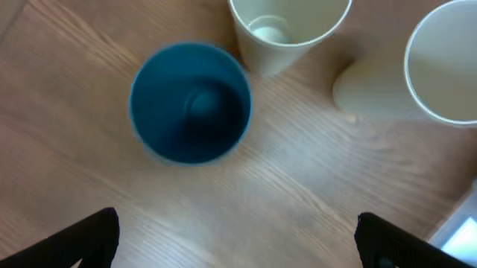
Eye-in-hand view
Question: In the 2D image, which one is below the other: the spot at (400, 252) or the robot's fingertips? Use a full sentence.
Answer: In the 2D image, the spot at (400, 252) is below the robot's fingertips.

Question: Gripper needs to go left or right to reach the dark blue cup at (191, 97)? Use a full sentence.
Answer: The lateral correction needed for the dark blue cup at (191, 97) is to the left.

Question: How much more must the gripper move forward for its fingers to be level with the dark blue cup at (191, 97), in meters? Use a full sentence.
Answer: In the gripper's forward direction, the gap from the tips to the dark blue cup at (191, 97) measures 0.239 meters.

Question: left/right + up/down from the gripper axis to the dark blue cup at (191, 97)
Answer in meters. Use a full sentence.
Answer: Aligning the claw with the dark blue cup at (191, 97) in the tool frame takes 0.064 meters to the left and 0.024 meters down.

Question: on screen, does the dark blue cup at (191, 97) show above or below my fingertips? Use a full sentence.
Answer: The dark blue cup at (191, 97) appears above the fingertips in the picture.

